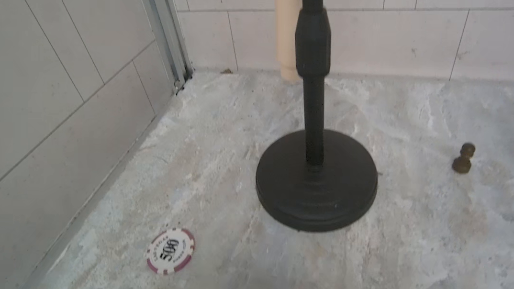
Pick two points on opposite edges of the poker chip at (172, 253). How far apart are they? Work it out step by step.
Actual size ≈ 3.6 cm
Edges: (160, 233), (181, 268)
Apparent size = √((181 − 160)² + (268 − 233)²) = 41 px
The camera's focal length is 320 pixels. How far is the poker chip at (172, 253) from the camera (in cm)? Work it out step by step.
Distance = focal length × actual size / apparent size = 320 × 3.6 / 41 = 28.1 cm
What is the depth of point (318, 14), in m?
0.203
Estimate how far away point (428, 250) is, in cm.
24.1
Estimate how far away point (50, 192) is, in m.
0.309
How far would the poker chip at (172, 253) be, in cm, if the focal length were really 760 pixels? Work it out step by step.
Distance = focal length × actual size / apparent size = 760 × 3.6 / 41 = 66.7 cm
